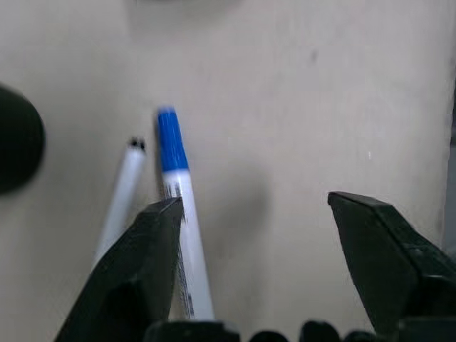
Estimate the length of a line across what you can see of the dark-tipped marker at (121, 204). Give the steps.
Real span ~ 1.0 cm
Opposite edges: (110, 201), (130, 207)
Apparent span = sqrt((130 - 110)**2 + (207 - 201)**2) = 21 px
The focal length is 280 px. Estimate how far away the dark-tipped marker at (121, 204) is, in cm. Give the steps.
Distance = focal length * real span / apparent span = 280 * 1.0 / 21 = 13.3 cm
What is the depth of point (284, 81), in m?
0.15
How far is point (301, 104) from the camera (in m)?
0.15
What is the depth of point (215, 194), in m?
0.15
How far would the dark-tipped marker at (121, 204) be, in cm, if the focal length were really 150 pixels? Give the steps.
Distance = focal length * real span / apparent span = 150 * 1.0 / 21 = 7.1 cm
